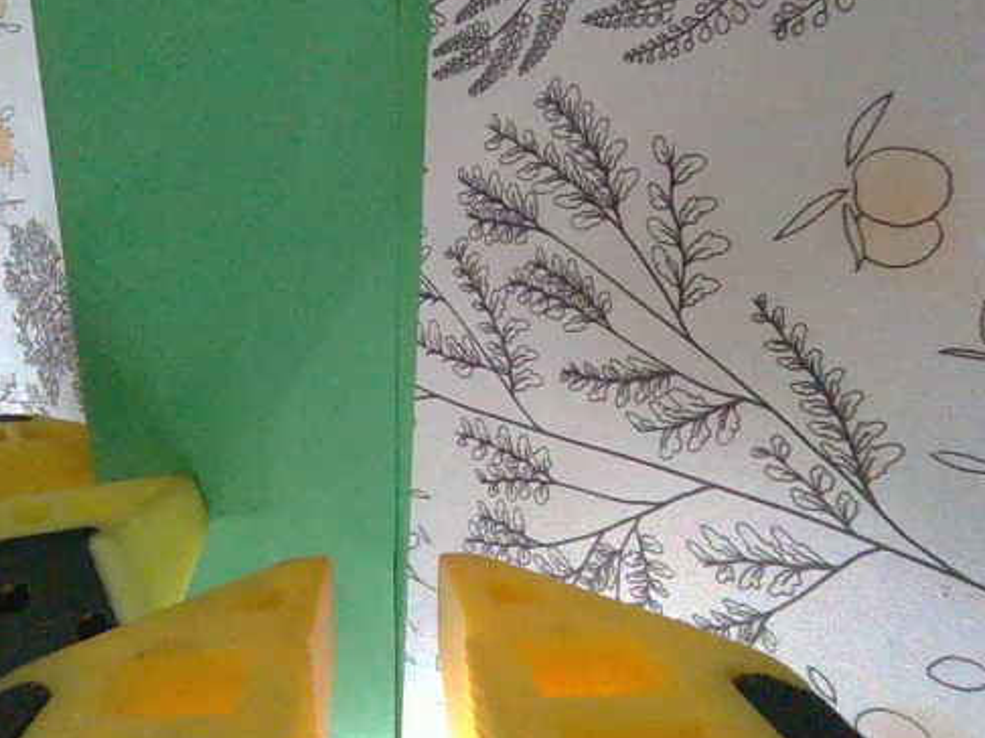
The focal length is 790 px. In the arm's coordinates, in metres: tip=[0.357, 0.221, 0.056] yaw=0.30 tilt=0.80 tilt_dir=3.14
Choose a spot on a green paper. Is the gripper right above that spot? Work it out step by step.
Green paper: at (238, 110)
Going straight down, the gripper lands at: (574, 474)
Error right in the image ≈ -0.064 m
Error up in the image ≈ 0.056 m
Image right, in the arm's axes = (cos(yaw), sin(yaw)) = (cos(0.30), sin(0.30)) = (0.955, 0.296)
Image up, in the arm's axes = (-sin(yaw), cos(yaw)) = (-0.296, 0.955)
Move = error right × image right + error up × image up = -0.064 × (0.955, 0.296) + 0.056 × (-0.296, 0.955) = (-0.078, 0.035) m
New position = tip + move = (0.357, 0.221) + (-0.078, 0.035) = (0.279, 0.256) m
Distance to move = √((-0.078)² + 0.035²) = 0.085 m
Lined up (within 0.02 m)? 0.085 ≥ 0.02, so no
